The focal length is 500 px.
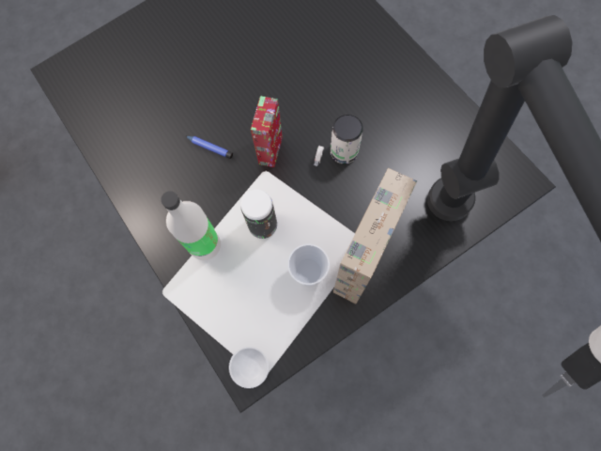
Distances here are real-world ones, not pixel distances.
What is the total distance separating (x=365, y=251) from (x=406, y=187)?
13.5 centimetres

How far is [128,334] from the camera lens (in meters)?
1.834

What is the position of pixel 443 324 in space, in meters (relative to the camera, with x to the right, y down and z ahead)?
(0.516, 0.358, 1.827)

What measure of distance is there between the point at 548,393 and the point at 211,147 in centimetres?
87.1

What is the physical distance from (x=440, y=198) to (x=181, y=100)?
0.683 meters

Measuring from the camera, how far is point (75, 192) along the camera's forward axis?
6.607ft

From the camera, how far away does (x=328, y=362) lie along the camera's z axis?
1794 millimetres

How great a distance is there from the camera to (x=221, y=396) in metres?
1.764

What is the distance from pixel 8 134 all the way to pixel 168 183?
53.45 inches

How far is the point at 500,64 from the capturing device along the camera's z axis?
27.91 inches

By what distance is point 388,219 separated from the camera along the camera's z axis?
33.57 inches

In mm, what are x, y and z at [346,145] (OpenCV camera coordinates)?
(99, -176, 1096)

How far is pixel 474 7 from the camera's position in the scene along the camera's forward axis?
7.332 ft

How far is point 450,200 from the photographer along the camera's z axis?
3.573 feet

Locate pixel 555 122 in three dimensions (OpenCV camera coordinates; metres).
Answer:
(0.345, -0.139, 0.695)

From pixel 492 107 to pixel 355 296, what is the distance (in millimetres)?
441

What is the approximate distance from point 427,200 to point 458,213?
0.075 m

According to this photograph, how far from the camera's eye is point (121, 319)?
72.89 inches
